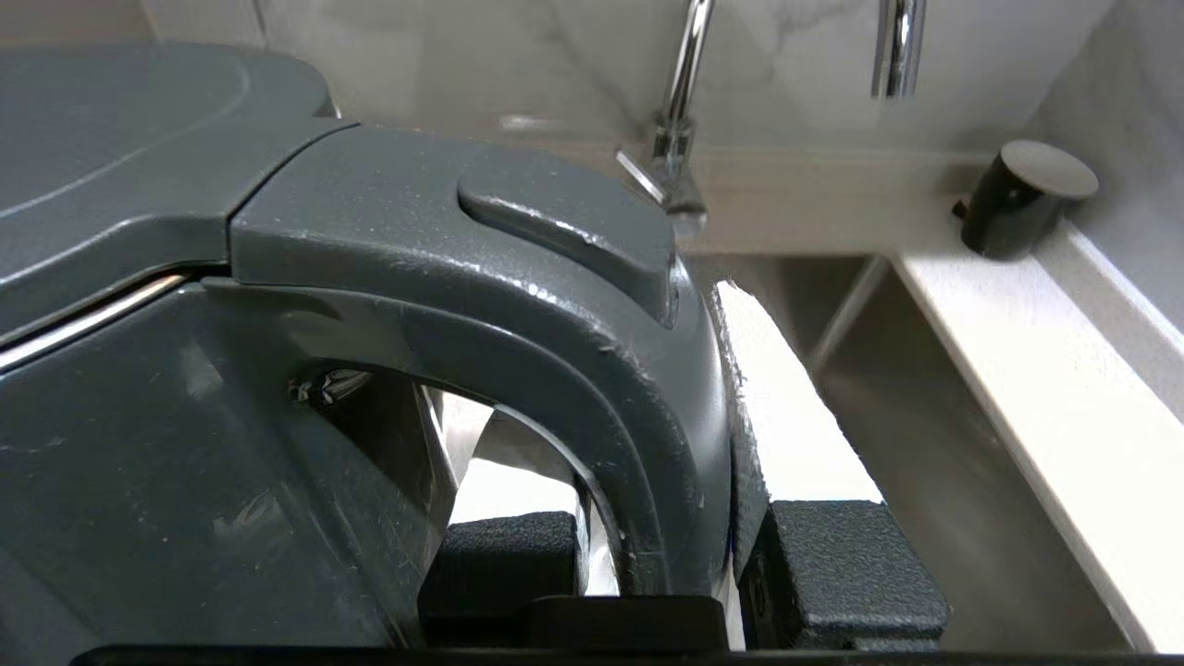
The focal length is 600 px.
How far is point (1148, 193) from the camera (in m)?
0.549
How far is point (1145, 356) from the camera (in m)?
0.540
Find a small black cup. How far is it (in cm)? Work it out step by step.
Pixel: (1038, 178)
Edges: (990, 166), (1049, 230)
Size in the image = √((1049 − 990)² + (230 − 166)²) = 87 px
Physical size ≈ 8.6 cm
Distance = focal length × physical size ÷ size in the image = 600 × 8.6 ÷ 87 = 59.3 cm
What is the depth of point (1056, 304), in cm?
59.8
